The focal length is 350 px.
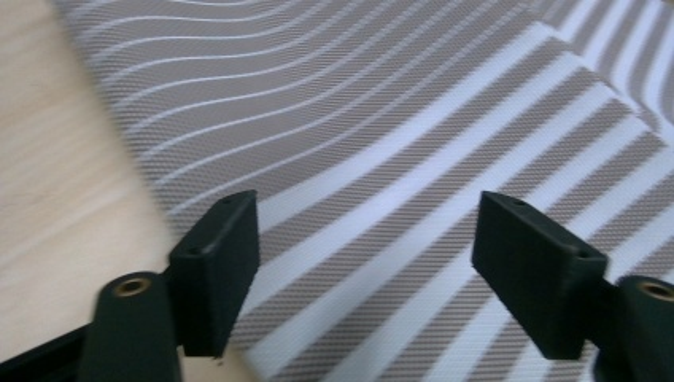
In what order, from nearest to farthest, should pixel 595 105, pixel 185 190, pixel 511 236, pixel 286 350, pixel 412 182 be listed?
pixel 511 236 → pixel 286 350 → pixel 185 190 → pixel 412 182 → pixel 595 105

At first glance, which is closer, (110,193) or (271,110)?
(110,193)

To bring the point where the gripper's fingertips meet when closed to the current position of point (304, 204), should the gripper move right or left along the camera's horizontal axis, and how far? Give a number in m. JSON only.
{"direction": "left", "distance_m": 0.025}

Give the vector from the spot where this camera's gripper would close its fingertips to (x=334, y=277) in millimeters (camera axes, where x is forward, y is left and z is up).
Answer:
(34, 11, -30)

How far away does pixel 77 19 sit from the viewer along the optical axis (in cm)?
18.5

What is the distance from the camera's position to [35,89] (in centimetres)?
16.3

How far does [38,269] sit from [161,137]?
0.233 feet

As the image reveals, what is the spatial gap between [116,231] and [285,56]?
0.125 meters

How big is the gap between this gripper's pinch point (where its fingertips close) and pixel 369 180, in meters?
0.059

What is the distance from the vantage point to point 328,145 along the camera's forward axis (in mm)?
176

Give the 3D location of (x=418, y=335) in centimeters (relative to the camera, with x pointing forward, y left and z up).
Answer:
(14.3, -3.4, -6.0)

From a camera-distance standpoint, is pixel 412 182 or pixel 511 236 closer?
pixel 511 236

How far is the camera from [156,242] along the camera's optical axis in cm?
14.2

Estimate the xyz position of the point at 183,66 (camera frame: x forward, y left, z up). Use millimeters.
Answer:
(183, 82, 67)

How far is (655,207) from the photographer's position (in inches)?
7.37

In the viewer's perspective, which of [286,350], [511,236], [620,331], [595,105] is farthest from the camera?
[595,105]

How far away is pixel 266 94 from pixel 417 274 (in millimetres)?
119

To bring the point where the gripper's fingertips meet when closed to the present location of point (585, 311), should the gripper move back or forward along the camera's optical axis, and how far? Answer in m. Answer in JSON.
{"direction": "back", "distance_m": 0.044}

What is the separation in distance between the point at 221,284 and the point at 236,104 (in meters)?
0.126

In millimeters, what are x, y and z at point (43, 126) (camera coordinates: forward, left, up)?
(156, 134, 30)

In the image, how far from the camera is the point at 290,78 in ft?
0.626

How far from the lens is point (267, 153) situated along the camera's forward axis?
169mm

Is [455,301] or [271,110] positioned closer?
[455,301]

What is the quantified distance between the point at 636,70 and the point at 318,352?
29.0 centimetres

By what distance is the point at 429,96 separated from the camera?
20.1 centimetres

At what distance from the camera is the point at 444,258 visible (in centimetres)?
16.0

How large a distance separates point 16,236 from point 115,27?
119mm
